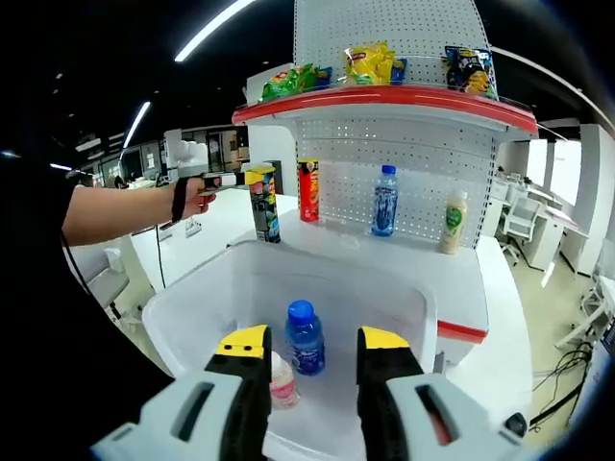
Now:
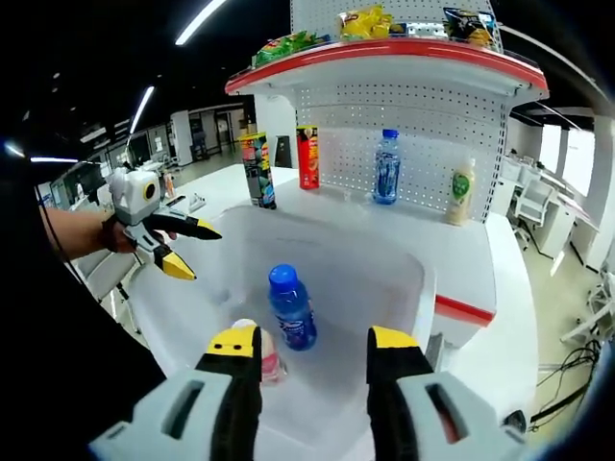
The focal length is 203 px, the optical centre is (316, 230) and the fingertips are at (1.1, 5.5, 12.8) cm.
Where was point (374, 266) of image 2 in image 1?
[381, 298]
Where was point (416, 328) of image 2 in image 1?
[423, 351]
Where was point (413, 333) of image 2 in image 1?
[422, 356]
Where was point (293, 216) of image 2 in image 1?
[300, 251]
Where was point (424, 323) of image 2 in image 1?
[429, 346]
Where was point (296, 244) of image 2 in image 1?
[306, 278]
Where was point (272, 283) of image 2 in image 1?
[290, 317]
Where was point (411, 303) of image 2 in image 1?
[417, 330]
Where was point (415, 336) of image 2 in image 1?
[422, 358]
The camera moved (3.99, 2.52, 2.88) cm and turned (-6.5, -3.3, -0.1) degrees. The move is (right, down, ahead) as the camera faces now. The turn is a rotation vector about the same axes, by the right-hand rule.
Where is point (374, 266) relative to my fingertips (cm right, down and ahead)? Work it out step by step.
Same point in image 1: (381, 298)
Lens distortion: too large to triangulate
Depth: about 29.5 cm
Right of the camera: about 8.8 cm
Down from the camera: about 5.4 cm
From the fingertips = (right, down, depth) - fingertips = (8.8, 5.4, 29.5) - (1.1, 5.5, 12.8) = (7.7, -0.1, 16.7) cm
Between the fingers? no
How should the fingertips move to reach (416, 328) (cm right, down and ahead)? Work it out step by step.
Same point in image 1: (423, 351)
Lens distortion: too large to triangulate
Depth: about 16.4 cm
Right of the camera: about 9.8 cm
Down from the camera: about 9.6 cm
From the fingertips = (right, down, depth) - fingertips = (9.8, 9.6, 16.4) - (1.1, 5.5, 12.8) = (8.7, 4.1, 3.6) cm
Between the fingers? no
